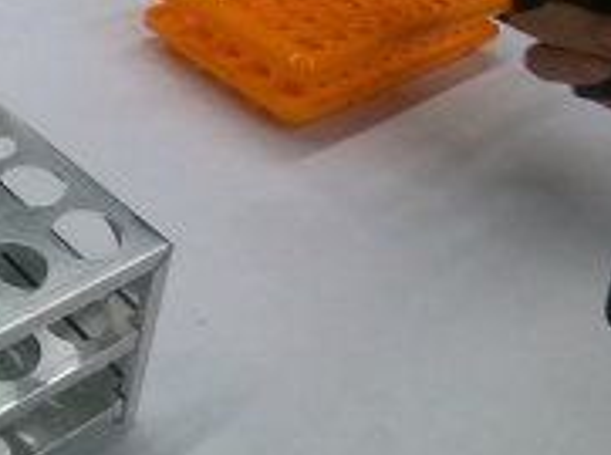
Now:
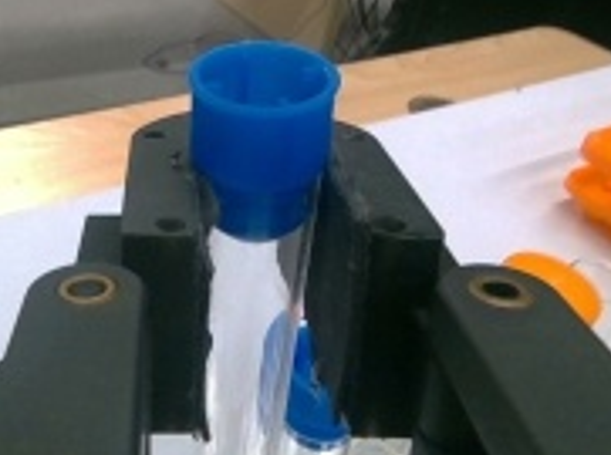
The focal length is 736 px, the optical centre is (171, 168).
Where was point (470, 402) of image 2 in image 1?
on the gripper
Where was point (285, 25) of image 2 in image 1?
out of view
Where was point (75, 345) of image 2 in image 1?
on the gripper
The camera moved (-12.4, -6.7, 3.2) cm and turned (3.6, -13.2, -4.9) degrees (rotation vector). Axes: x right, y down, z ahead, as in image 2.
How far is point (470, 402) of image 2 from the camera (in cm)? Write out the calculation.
Match in image 1: it moves with the camera, so can't triangulate
Estimated depth ≈ 6.6 cm
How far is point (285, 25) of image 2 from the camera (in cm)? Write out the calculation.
Match in image 1: out of view, so can't triangulate
Estimated depth ≈ 216.5 cm
